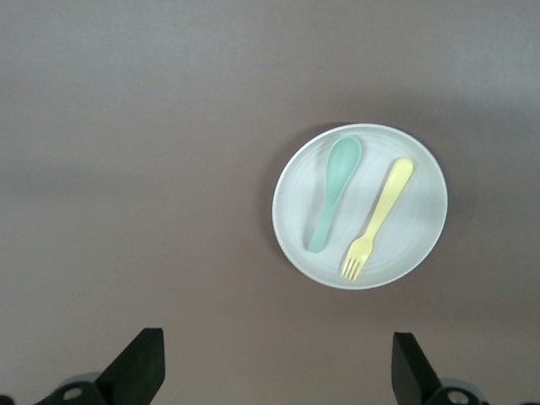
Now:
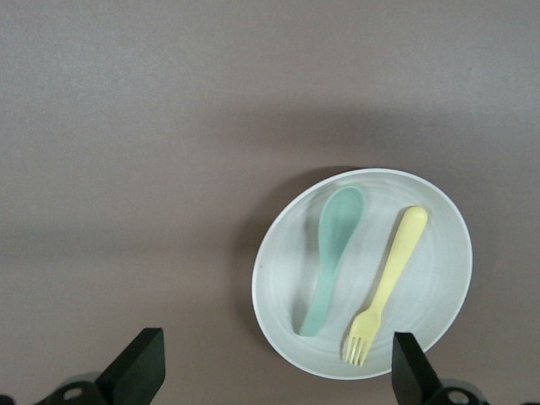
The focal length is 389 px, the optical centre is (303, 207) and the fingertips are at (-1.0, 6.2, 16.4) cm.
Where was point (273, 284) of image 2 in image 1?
[289, 208]
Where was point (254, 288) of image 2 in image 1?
[274, 210]
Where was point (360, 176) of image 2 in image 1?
[359, 129]
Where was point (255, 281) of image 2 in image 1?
[275, 204]
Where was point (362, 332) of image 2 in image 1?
[357, 255]
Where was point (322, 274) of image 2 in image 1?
[325, 205]
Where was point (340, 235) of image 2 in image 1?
[341, 176]
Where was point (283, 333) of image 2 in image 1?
[296, 248]
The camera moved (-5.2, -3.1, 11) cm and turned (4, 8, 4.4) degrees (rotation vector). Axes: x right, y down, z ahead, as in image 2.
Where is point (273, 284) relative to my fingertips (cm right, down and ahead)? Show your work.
In image 1: (289, 208)
Lens distortion: small
Corrected for the turn = (289, 208) rotated by (-4, -8, -4.4) degrees = (235, 239)
Shift in y = 239 − 284 = -45 px
Pixels from centre = 239 − 207 = 32 px
Depth = (focal length × move down − pixels from centre × move ahead) / shift = (389 × (-3.1) − 32 × 11) / (-45) = (-1205.9 − 352) / (-45) = -1557.9 / (-45) = 34.6 cm
Right of the camera = (x − centre x) × depth / focal length = (273 − 303) × 34.6 / 389 = -2.7 cm
Down from the camera = (y − centre y) × depth / focal length = (284 − 207) × 34.6 / 389 = 6.8 cm
From the fingertips = (right, down, depth) − fingertips = (-2.7, 6.8, 34.6) − (-1.0, 6.2, 16.4) = (-1.7, 0.6, 18.2) cm
Between the fingers? no
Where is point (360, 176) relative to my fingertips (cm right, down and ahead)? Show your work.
In image 1: (359, 129)
Lens distortion: small
Corrected for the turn = (359, 129) rotated by (-4, -8, -4.4) degrees = (299, 156)
Shift in x = 299 − 360 = -61 px
Pixels from centre = 299 − 303 = -4 px
Depth = (focal length × move right − pixels from centre × move ahead) / shift = (389 × (-5.2) − (-4) × 11) / (-61) = (-2022.8 − (-44)) / (-61) = -1978.8 / (-61) = 32.4 cm
Right of the camera = (x − centre x) × depth / focal length = (360 − 303) × 32.4 / 389 = 4.7 cm
Down from the camera = (y − centre y) × depth / focal length = (176 − 207) × 32.4 / 389 = -2.6 cm
From the fingertips = (right, down, depth) − fingertips = (4.7, -2.6, 32.4) − (-1.0, 6.2, 16.4) = (5.7, -8.8, 16.0) cm
Between the fingers? no
